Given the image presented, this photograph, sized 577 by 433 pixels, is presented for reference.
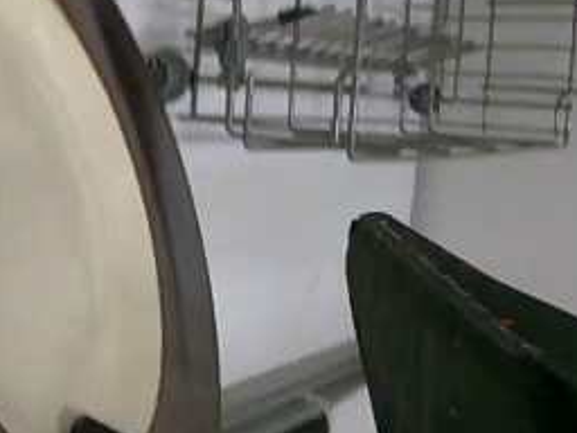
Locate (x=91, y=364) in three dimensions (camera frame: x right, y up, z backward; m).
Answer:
(-0.062, -0.046, -0.278)

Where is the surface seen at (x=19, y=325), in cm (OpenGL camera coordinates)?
(-7.4, -3.1, -24.1)

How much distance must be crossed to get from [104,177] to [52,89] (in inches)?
1.64

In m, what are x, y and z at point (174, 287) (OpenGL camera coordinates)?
(-0.044, -0.027, -0.340)

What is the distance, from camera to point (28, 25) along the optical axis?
0.271 metres

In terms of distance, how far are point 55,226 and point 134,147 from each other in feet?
0.219

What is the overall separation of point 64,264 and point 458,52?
72.1cm

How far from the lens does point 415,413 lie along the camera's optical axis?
0.390 ft

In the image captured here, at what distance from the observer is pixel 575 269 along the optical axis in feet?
3.228

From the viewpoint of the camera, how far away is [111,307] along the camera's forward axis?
11.87 inches

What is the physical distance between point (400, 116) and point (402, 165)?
0.108 meters

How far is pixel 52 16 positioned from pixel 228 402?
52.0 centimetres

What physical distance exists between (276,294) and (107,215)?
1.627ft

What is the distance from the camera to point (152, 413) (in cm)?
30.4

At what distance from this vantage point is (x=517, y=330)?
0.097m

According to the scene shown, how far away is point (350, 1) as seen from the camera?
0.828 m

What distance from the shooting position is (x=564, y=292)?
0.990 meters

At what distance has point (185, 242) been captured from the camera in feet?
1.152
